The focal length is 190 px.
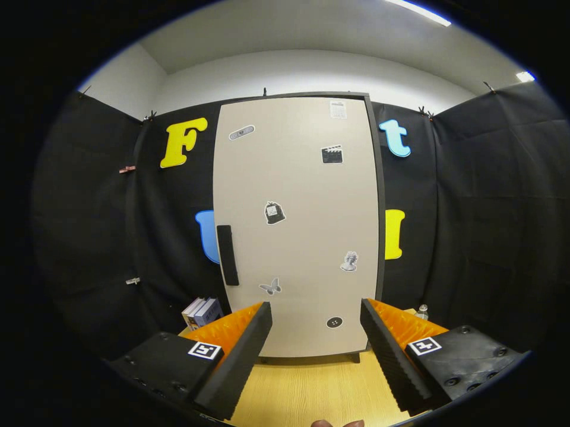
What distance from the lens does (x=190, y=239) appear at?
99.6 cm

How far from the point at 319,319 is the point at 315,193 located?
0.325 metres

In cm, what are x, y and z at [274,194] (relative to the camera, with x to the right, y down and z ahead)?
(-2.2, -4.3, 38.6)

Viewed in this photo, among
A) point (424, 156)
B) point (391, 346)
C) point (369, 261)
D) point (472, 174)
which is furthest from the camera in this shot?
point (424, 156)

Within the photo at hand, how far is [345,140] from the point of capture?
37.7cm

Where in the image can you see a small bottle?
(422, 311)

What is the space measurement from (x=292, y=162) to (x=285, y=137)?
6.8 cm

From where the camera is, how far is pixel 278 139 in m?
0.384

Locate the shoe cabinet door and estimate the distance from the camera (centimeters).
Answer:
(297,226), 38.2 centimeters

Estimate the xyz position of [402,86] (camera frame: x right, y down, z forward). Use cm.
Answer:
(78.3, -108.3, 92.1)

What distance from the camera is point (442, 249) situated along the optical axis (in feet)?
2.553

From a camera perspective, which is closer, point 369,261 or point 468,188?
point 369,261

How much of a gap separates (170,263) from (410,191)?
146.3 centimetres

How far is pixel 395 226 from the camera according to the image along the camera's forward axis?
924 millimetres

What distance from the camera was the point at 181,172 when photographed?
101.4 cm

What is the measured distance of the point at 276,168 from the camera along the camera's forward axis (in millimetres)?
385

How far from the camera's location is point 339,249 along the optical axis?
37.7 centimetres

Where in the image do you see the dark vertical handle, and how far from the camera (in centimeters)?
(228, 255), 38.5 centimeters

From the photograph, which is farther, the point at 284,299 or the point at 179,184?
the point at 179,184

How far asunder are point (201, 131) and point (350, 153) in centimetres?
101.0

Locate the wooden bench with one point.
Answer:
(309, 385)
